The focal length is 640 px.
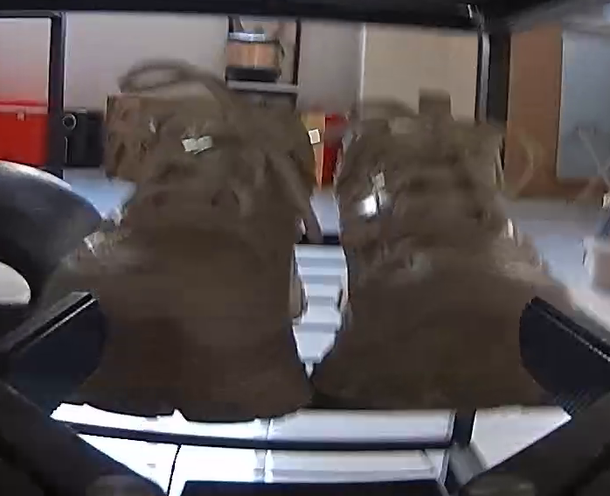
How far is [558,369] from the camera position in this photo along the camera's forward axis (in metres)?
0.11

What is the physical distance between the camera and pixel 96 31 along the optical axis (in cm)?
259.5

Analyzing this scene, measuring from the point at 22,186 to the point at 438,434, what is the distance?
451 millimetres

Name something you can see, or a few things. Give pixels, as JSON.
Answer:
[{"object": "beige sneakers", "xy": [208, 275]}]

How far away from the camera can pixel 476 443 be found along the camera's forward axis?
0.59 m

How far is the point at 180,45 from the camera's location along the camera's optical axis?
2.79m

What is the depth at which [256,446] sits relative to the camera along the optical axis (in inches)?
22.74

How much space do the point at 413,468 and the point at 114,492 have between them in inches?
23.32

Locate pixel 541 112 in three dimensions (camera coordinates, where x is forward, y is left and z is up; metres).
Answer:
(2.357, -0.909, 0.501)

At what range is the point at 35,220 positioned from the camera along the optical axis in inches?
12.75

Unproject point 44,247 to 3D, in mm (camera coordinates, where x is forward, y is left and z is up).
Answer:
(313, 131, -3)

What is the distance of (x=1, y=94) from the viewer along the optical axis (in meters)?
2.40

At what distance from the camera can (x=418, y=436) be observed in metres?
0.61
